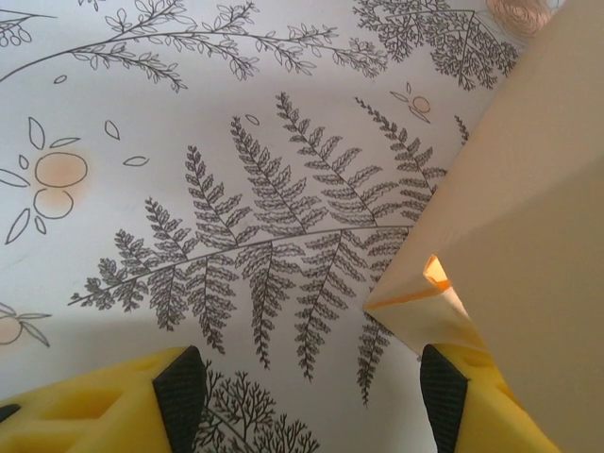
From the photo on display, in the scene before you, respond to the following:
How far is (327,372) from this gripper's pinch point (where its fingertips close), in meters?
0.013

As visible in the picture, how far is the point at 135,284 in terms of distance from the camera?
9.8 centimetres

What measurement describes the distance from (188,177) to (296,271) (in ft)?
0.142

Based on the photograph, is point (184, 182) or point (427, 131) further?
point (427, 131)

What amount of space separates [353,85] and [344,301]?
8.1cm

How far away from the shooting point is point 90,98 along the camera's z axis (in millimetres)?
110

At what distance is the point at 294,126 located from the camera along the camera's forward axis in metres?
0.126

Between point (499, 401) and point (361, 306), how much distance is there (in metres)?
0.054

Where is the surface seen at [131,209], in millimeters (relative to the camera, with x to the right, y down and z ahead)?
(-49, -5, 104)

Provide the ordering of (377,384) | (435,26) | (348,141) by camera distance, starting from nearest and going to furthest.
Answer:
(377,384) → (348,141) → (435,26)

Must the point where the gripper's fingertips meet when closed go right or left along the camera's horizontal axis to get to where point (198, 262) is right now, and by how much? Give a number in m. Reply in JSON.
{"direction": "left", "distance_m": 0.032}

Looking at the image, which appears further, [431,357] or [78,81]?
[78,81]

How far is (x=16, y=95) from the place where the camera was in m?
0.105

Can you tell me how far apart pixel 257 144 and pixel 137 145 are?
0.036 meters

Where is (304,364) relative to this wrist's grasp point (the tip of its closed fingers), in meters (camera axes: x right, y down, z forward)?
(-0.002, 0.004, 0.010)

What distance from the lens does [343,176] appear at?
12.5 centimetres

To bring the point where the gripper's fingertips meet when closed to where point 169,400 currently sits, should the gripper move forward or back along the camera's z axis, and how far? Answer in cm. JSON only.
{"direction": "back", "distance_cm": 2.0}

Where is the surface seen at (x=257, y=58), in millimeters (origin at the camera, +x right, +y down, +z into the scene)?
(-17, -60, 131)

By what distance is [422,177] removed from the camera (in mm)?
134

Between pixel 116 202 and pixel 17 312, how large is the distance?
3.6 centimetres

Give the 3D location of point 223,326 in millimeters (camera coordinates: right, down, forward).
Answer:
(-23, 27, 101)

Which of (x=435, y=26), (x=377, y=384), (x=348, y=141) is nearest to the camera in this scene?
(x=377, y=384)

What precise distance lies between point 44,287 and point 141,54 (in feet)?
0.255

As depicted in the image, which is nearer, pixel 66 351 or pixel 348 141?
pixel 66 351

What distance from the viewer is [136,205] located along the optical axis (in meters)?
0.104

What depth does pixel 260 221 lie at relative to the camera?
113 mm

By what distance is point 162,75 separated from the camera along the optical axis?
0.390 ft
